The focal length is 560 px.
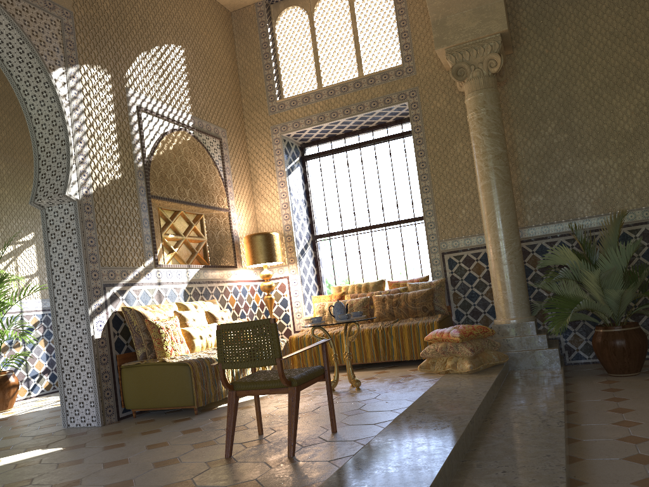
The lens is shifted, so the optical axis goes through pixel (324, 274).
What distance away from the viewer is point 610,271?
27.1 feet

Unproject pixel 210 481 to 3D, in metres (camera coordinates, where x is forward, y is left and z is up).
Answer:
(4.41, 0.90, -1.62)

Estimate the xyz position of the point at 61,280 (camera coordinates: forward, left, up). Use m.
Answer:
(7.84, 3.68, -0.08)

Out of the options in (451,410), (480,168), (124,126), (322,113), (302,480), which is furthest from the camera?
(322,113)

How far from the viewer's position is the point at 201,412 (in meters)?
7.72

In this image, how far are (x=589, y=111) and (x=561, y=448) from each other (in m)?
7.12

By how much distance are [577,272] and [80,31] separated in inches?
321

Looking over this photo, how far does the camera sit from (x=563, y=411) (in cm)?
594

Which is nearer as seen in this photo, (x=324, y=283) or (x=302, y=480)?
(x=302, y=480)

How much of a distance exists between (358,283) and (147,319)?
4.64m

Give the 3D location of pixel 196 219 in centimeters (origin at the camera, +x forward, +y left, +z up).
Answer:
(1073, 245, 105)

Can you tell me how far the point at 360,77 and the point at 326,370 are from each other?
766 centimetres

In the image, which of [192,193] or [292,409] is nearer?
[292,409]

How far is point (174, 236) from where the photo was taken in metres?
10.0

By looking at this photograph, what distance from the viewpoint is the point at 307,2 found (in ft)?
39.8

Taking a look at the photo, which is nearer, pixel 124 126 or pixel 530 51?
pixel 124 126

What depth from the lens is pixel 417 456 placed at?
14.4 feet

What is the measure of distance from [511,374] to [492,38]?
554cm

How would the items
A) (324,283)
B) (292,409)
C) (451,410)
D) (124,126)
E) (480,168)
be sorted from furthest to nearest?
(324,283), (480,168), (124,126), (451,410), (292,409)

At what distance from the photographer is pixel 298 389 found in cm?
506

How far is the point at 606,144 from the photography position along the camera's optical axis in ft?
31.7

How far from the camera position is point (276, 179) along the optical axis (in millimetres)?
12141

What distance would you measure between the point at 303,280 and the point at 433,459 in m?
8.05
